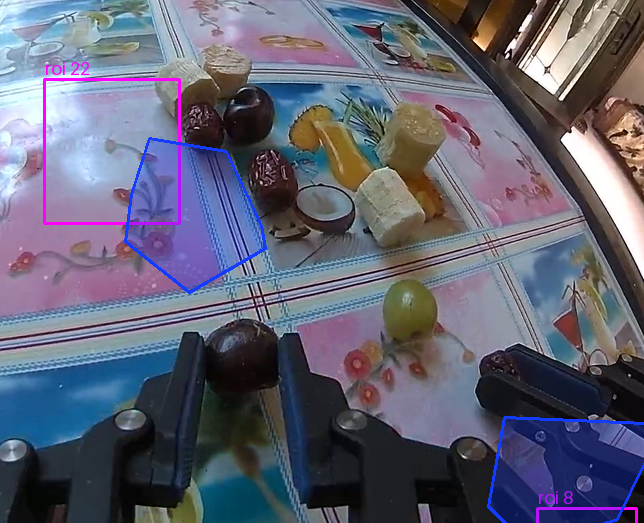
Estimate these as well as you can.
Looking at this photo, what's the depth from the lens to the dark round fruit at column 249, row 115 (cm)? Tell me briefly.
It's about 17.1 cm away.
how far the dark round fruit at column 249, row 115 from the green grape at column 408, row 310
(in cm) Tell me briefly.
Roughly 10.9 cm.
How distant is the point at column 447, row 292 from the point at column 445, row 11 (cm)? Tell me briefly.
Around 129.4 cm.
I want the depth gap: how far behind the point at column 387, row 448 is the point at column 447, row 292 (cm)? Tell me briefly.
Something like 11.2 cm.
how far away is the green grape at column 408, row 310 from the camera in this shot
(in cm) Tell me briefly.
Its depth is about 15.1 cm.
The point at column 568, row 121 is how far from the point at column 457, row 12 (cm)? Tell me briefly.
Close to 56.3 cm.
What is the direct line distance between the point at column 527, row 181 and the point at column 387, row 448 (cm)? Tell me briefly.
Just about 26.2 cm.
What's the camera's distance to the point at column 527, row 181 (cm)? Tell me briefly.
Maybe 27.1 cm.
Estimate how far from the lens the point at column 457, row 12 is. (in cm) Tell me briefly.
Approximately 112.3 cm.
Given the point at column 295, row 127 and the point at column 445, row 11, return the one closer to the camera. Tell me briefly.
The point at column 295, row 127 sits closer.
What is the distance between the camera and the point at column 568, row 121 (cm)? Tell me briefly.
Depth: 122.4 cm.
